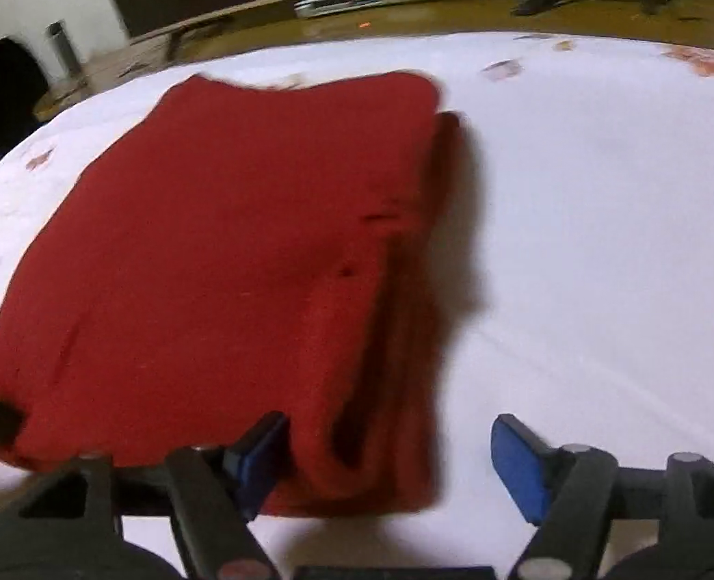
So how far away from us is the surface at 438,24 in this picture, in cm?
Its depth is about 71.9 cm.
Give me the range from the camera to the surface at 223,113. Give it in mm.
Maybe 288 mm.
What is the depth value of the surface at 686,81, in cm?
Roughly 28.9 cm.
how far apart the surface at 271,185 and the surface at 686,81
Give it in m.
My estimate is 0.303 m.
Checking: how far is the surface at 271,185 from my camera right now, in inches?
Approximately 8.4 in.
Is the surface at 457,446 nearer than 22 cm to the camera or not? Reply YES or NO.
YES
